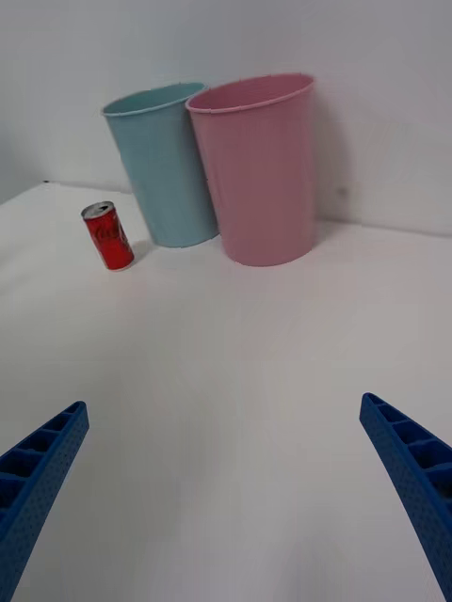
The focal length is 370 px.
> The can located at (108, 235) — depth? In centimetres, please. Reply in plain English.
The can located at (108, 235) has a depth from the camera of 57.3 cm.
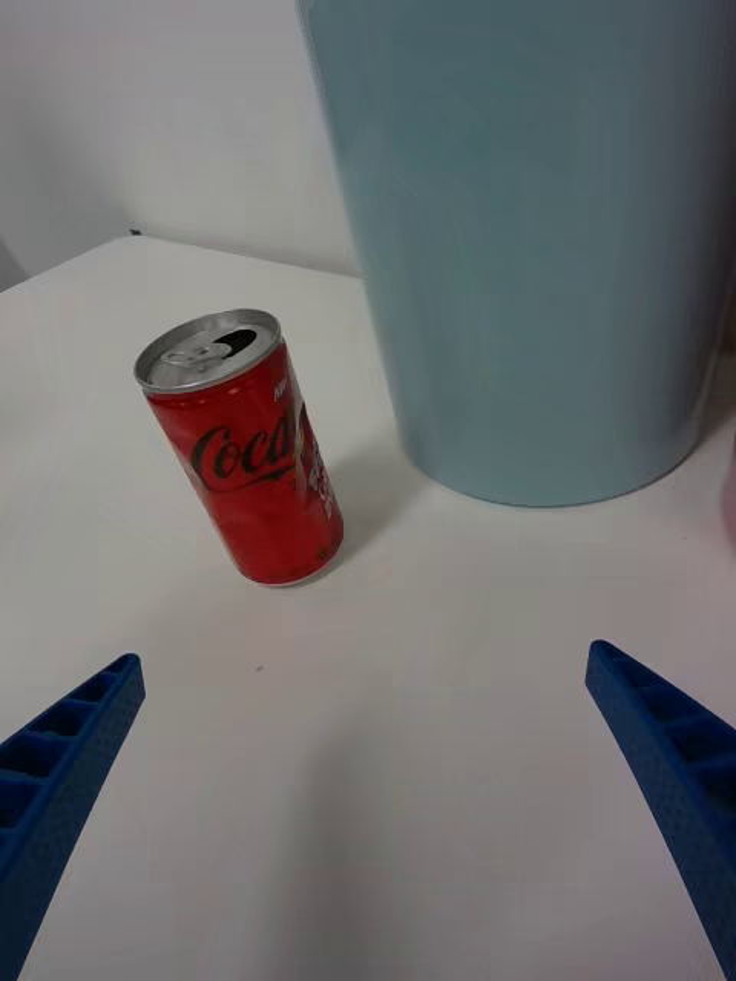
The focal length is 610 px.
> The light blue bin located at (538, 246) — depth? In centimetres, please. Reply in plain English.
The light blue bin located at (538, 246) has a depth from the camera of 18.3 cm.
